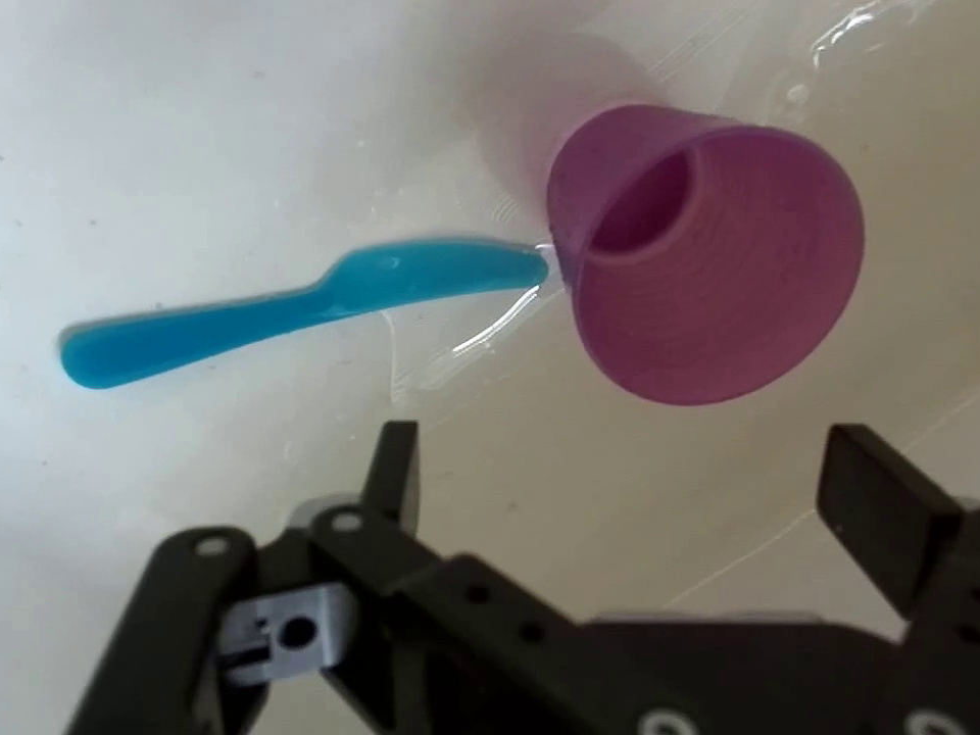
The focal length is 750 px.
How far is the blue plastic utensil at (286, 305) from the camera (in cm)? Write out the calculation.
Actual size ≈ 16.7 cm
Endpoints: (61, 359), (523, 250)
Size in the image = √((523 - 61)² + (359 - 250)²) = 475 px
Distance = focal length · actual size / size in the image = 750 · 16.7 / 475 = 26.4 cm
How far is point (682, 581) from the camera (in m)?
0.363
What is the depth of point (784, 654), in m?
0.090
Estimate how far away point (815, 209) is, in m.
0.212
